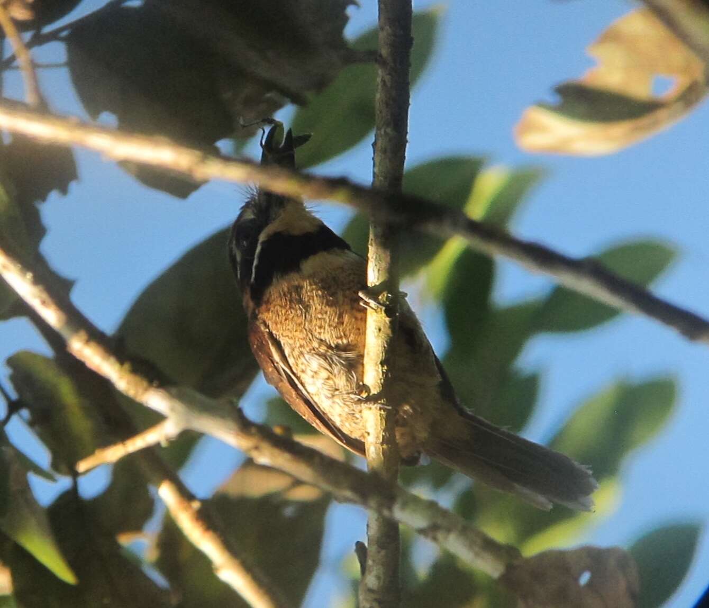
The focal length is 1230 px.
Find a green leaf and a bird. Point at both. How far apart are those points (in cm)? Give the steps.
Green leaf: pixel (193, 330), depth ≈ 45.4 cm
Bird: pixel (330, 351), depth ≈ 43.4 cm
Gap in the image plane ≈ 5.2 cm
Depth gap = 45.4 - 43.4 = 2.0 cm
Total distance = sqrt(gap in the image plane^2 + depth gap^2) = sqrt(5.2^2 + 2.0^2) = 5.6 cm
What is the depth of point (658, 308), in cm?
26.5
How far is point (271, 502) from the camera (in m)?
0.43
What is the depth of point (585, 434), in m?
0.42
